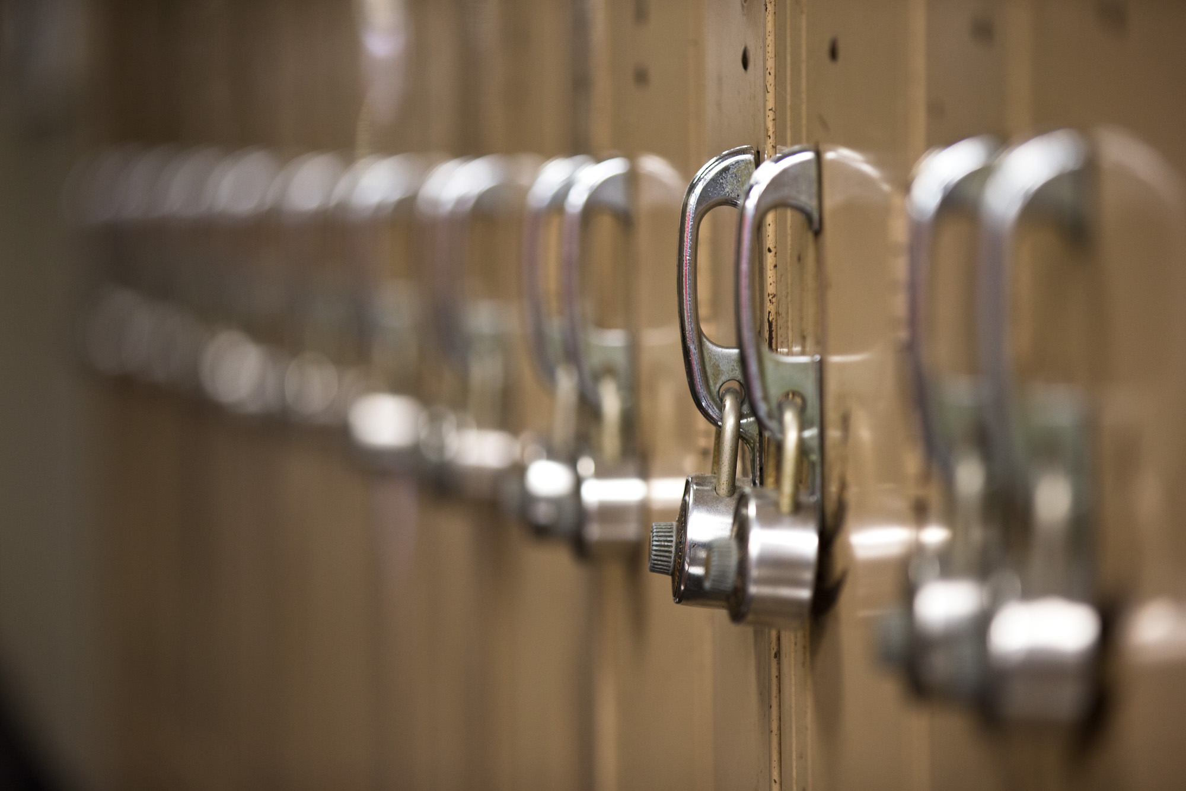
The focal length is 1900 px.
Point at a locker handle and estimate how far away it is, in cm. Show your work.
Position in the image: (923, 213)
Endpoints: (932, 462), (949, 146)
Apparent span = √((949 − 932)² + (462 − 146)²) = 316 px
Actual span ≈ 10.3 cm
Distance from the camera = focal length × actual span ÷ apparent span = 1900 × 10.3 ÷ 316 = 61.9 cm
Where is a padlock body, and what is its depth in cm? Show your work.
Position in the image: (773, 561)
Endpoints: (773, 489), (773, 626)
Apparent span = 626 − 489 = 137 px
Actual span ≈ 4.7 cm
Distance from the camera = focal length × actual span ÷ apparent span = 1900 × 4.7 ÷ 137 = 65.2 cm
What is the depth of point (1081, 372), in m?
0.575
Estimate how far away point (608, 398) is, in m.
0.854
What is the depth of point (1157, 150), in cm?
54.2
